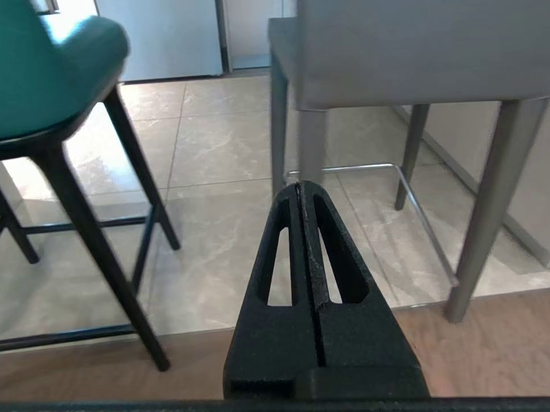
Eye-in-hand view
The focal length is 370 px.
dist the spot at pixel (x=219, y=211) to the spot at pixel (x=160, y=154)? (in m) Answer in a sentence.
As the crow flies, the spot at pixel (x=219, y=211) to the spot at pixel (x=160, y=154) is 0.474 meters.
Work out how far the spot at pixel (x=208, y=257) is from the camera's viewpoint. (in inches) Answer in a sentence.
The spot at pixel (x=208, y=257) has a depth from the camera of 40.9 inches.
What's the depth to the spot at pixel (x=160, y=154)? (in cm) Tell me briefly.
The depth of the spot at pixel (x=160, y=154) is 150.2 centimeters.
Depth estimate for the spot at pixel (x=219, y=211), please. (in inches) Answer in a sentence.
The spot at pixel (x=219, y=211) lies at roughly 47.4 inches from the camera.
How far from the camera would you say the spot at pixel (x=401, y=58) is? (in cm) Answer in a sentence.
Seen from the camera, the spot at pixel (x=401, y=58) lies at a depth of 49.1 centimeters.
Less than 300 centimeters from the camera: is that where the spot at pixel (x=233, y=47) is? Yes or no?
Yes.
